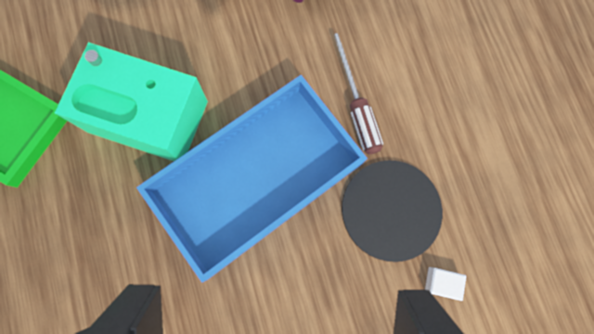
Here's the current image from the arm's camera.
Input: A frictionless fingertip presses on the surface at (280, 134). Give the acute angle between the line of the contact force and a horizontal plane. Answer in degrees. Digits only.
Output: 90
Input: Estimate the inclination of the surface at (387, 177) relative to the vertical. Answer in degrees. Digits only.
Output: 90
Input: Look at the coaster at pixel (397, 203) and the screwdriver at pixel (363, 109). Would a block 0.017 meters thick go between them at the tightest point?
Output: nope
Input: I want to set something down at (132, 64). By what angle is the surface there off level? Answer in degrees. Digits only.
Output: 0
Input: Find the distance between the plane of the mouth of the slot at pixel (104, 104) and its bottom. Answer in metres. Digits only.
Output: 0.011
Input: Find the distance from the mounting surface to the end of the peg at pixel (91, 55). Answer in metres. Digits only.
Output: 0.008
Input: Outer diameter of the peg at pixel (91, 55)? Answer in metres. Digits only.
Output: 0.010
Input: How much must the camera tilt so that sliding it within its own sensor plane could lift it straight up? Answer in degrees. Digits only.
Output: 79
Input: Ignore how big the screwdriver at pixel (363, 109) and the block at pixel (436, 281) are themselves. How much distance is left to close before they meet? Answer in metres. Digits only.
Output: 0.110
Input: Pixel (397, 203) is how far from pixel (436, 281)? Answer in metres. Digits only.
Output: 0.072
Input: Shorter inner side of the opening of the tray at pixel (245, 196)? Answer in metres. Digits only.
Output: 0.085
